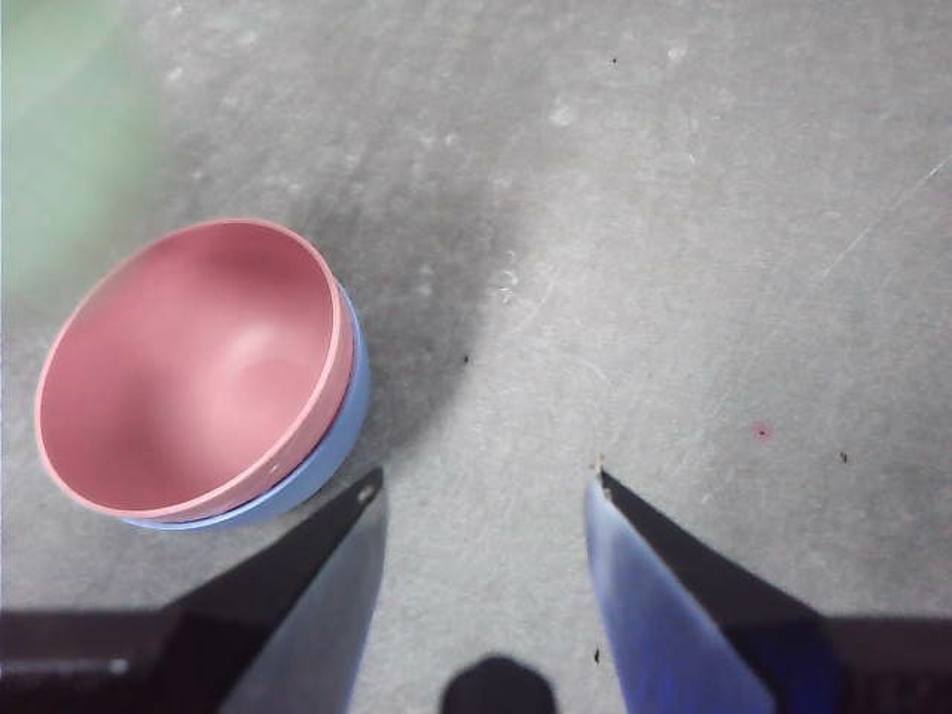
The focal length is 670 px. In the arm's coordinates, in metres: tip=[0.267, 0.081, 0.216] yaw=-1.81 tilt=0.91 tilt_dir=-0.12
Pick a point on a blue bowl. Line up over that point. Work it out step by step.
Blue bowl: pixel (329, 454)
Going straight down, the gripper lands at: (548, 633)
Offset right in the image ≈ -0.092 m
Offset up in the image ≈ 0.067 m
Image right, in the arm's axes = (cos(yaw), sin(yaw)) = (cos(-1.81), sin(-1.81)) = (-0.237, -0.972)
Image up, in the arm's axes = (-sin(yaw), cos(yaw)) = (0.972, -0.237)
Move = offset right × image right + offset up × image up = -0.092 × (-0.237, -0.972) + 0.067 × (0.972, -0.237) = (0.087, 0.074) m
New position = tip + move = (0.267, 0.081) + (0.087, 0.074) = (0.354, 0.155) m
Length of the move = √(0.087² + 0.074²) = 0.114 m
Lined up already (within 0.02 m)? 0.114 ≥ 0.02, so no
